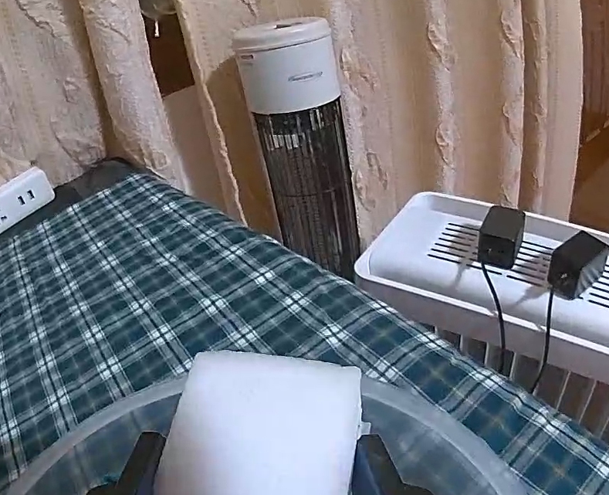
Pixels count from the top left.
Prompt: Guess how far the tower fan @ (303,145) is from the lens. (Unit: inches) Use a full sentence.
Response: The range from the camera to the tower fan @ (303,145) is 23.6 in.

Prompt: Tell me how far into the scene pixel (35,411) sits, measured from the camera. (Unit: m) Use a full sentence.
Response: Relative to the camera, pixel (35,411) sits at a depth of 0.239 m.

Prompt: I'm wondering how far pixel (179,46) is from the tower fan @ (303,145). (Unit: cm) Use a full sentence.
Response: A straight line from the tower fan @ (303,145) to pixel (179,46) would be 20.6 cm long.

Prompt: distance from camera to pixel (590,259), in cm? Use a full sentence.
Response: From the viewpoint of this photo, pixel (590,259) is 40.7 cm away.

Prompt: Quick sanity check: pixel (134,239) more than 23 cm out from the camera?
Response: Yes

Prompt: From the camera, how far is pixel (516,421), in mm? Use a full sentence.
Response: Along the camera's viewing axis, pixel (516,421) is 189 mm out.

